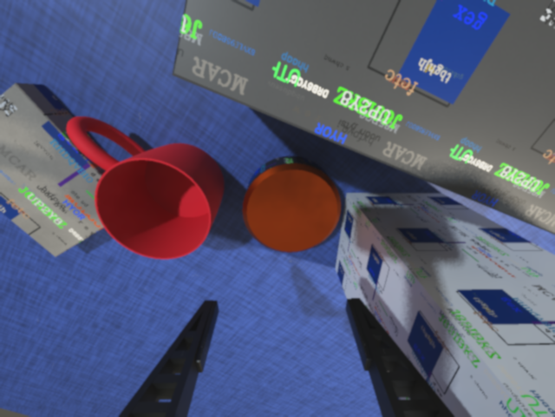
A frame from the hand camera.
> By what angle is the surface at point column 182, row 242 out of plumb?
1 deg
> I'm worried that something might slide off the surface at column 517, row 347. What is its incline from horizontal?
90 deg
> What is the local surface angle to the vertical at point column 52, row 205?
90 deg
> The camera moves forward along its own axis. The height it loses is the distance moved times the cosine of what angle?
25 deg
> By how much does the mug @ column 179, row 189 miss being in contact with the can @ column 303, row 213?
1.9 cm
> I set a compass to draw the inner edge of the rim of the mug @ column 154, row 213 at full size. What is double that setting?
7.4 cm
